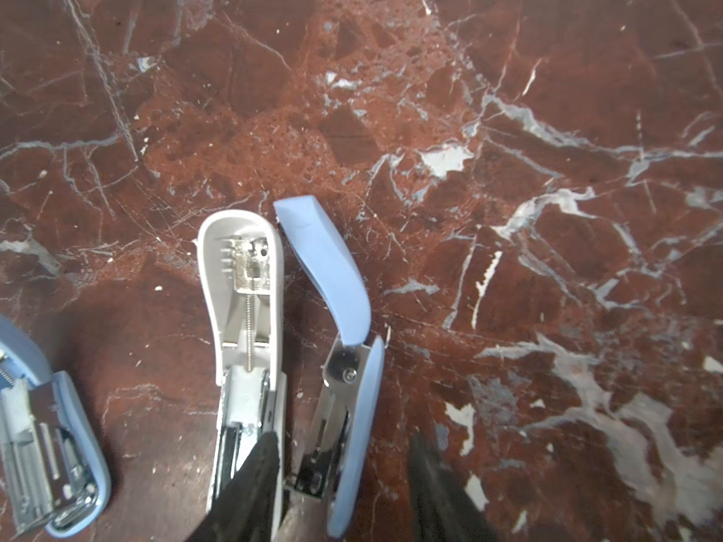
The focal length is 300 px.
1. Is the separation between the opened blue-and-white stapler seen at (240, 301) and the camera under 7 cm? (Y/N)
N
